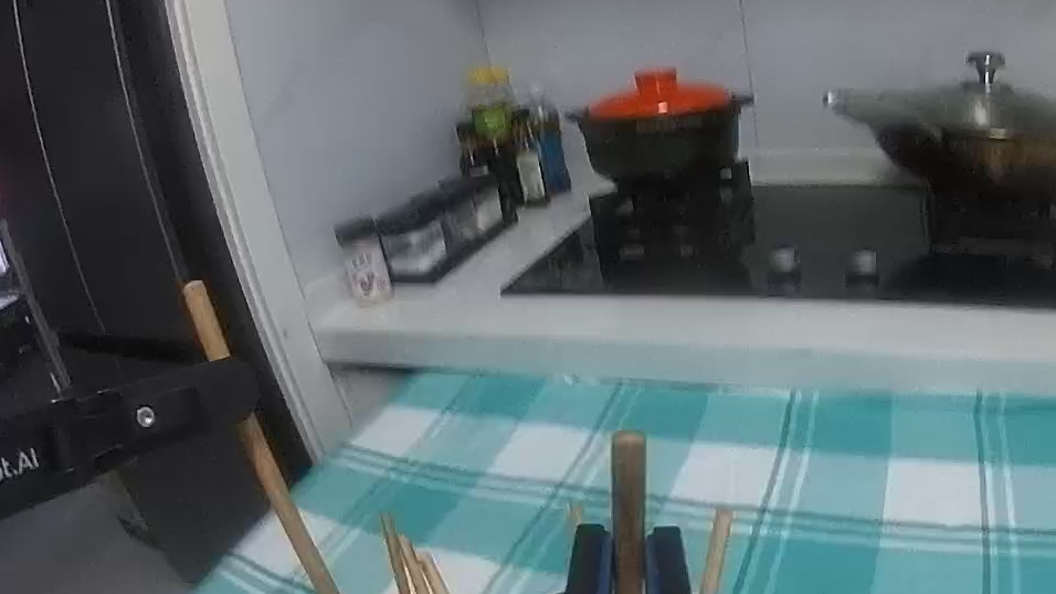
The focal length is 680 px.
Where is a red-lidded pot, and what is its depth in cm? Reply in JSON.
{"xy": [650, 130], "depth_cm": 78.6}
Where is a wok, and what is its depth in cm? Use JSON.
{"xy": [988, 136], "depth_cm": 59.0}
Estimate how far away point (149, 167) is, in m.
0.719
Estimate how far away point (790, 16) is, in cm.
95.1
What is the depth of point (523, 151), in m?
1.102
